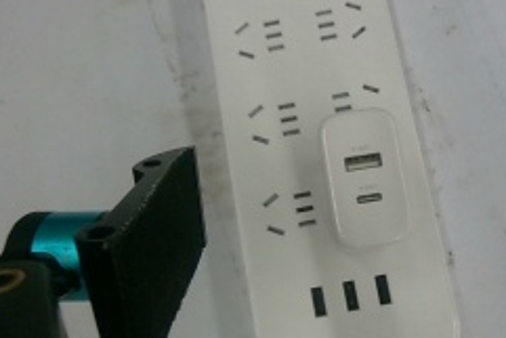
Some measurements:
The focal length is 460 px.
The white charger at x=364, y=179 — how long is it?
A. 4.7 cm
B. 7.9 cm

A

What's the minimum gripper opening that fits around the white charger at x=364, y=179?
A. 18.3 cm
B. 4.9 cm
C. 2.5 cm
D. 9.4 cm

C

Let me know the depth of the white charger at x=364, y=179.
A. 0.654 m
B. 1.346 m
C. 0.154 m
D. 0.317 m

C

